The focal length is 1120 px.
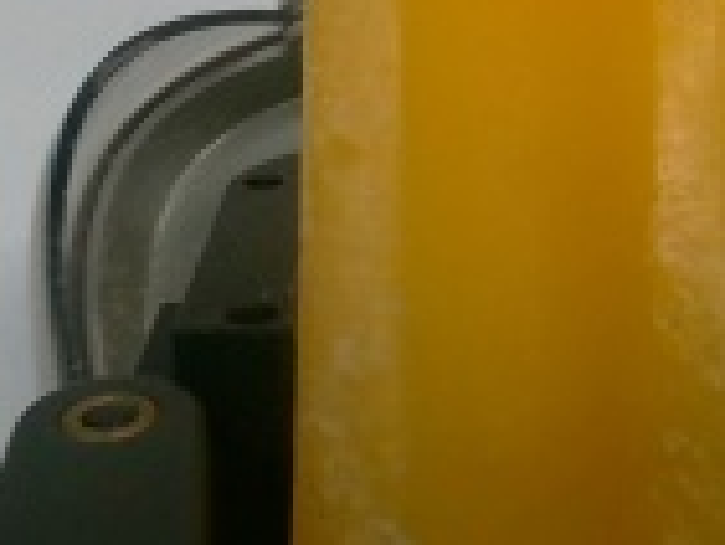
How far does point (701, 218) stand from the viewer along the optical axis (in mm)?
74

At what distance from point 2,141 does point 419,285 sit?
133 millimetres

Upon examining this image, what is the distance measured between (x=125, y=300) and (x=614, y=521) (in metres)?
0.098

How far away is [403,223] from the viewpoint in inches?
2.95

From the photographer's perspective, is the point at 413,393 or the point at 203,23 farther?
the point at 203,23

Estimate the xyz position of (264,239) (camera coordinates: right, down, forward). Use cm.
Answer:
(-0.8, -0.3, 9.8)

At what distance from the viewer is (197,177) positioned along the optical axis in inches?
6.35

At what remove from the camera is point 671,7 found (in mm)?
76

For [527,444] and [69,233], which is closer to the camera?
[527,444]

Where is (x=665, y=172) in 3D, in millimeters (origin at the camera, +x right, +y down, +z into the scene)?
(21, -7, 74)

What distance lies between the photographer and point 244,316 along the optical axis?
0.285 ft

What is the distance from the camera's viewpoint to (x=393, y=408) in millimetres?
73

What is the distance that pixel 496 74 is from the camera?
0.076 m

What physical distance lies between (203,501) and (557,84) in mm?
36

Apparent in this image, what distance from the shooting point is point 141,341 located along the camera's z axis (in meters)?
0.155

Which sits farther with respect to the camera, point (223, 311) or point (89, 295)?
point (89, 295)
